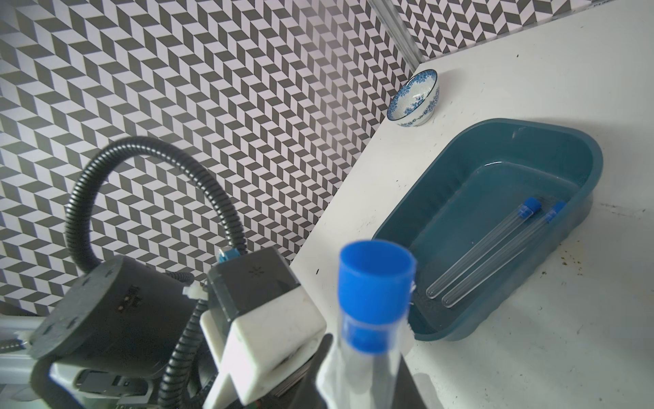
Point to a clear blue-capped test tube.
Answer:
[371,319]

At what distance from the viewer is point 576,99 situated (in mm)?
290

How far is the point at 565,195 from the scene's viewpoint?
24.5cm

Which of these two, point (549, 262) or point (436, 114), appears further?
point (436, 114)

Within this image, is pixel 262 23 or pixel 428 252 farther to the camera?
pixel 262 23

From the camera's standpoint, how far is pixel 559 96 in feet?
1.008

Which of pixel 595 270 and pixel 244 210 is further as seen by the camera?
pixel 244 210

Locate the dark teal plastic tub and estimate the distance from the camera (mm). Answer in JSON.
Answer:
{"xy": [530, 141], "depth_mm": 255}

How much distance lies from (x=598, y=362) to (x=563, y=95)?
0.301 meters

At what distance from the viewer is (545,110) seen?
0.311 meters

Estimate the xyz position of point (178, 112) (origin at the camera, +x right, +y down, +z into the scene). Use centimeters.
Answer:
(-32.8, -19.0, 46.1)

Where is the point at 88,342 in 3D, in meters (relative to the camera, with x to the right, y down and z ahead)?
(-0.126, 0.060, 0.114)

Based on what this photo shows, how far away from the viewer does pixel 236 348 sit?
0.246 feet

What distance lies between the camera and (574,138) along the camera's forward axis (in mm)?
211

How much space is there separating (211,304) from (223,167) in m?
0.499

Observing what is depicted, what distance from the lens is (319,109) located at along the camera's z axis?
577mm

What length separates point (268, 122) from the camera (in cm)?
53.7

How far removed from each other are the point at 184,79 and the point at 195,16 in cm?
10.9

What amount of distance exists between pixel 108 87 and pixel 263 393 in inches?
22.70
